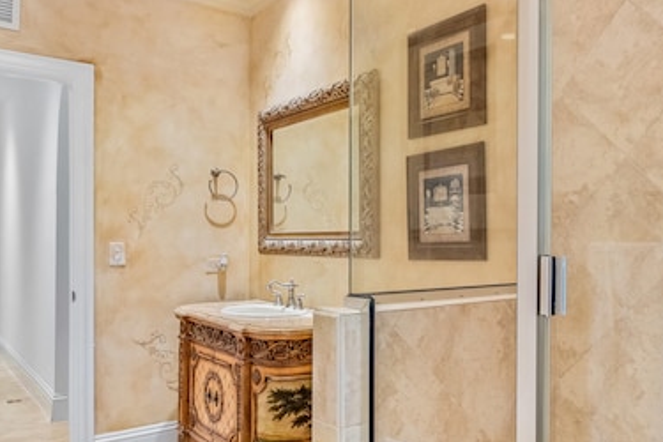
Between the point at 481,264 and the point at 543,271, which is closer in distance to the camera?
the point at 543,271

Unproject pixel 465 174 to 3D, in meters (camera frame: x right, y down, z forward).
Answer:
(0.36, -0.12, 1.59)

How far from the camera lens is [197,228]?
3520mm

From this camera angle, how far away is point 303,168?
3.16m

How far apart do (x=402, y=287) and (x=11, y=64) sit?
2.41 metres

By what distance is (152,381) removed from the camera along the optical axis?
11.2 ft

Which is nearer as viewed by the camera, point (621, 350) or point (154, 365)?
point (621, 350)

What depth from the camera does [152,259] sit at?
340 cm

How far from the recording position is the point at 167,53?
3464 millimetres

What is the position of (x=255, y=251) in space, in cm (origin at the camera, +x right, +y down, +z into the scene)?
(-43, 18, 362)

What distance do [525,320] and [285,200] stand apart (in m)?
2.16

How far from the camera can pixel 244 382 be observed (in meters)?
2.55

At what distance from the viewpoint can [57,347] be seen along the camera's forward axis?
14.1 feet

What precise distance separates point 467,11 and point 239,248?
2.33 m

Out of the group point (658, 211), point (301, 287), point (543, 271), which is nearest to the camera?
point (543, 271)

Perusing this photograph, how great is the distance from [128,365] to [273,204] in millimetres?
1132

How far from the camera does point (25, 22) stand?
3.11 metres

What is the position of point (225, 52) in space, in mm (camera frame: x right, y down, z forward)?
(-598, -975, 3643)

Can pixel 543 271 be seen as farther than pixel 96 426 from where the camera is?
No

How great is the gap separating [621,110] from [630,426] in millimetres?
835

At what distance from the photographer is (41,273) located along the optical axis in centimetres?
485

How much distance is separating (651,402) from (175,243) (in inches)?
103

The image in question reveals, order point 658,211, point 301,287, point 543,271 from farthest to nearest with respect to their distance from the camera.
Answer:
1. point 301,287
2. point 658,211
3. point 543,271
